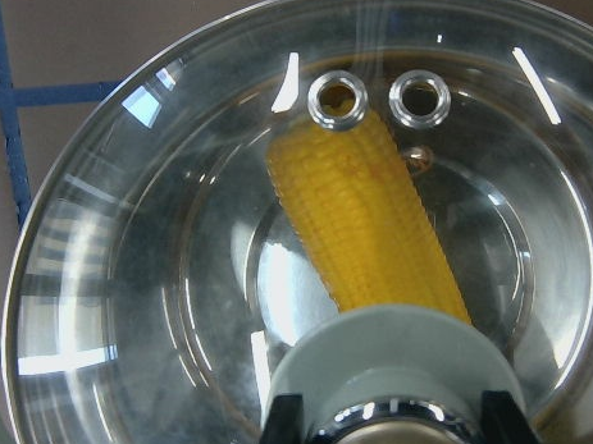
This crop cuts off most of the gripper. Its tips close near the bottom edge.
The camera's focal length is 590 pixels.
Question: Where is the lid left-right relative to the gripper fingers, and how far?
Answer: right 3.4 inches

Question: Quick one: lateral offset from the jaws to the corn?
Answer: left 0.4 inches

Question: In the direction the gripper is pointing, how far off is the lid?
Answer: 3.5 inches

